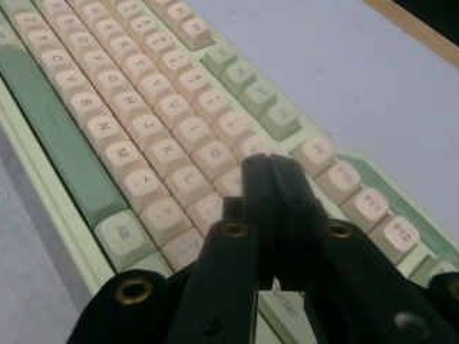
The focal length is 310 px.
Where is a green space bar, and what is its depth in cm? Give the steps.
Location: (98, 197)
Endpoints: (40, 142), (73, 122)
Span in the image = √((73 − 40)² + (142 − 122)²) = 39 px
Real span ≈ 1.7 cm
Depth = focal length × real span / span in the image = 310 × 1.7 / 39 = 13.5 cm
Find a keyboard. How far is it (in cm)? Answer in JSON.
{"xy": [138, 108], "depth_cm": 16.4}
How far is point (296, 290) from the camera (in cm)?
8.1
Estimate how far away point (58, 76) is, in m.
0.165
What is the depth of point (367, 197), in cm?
15.3
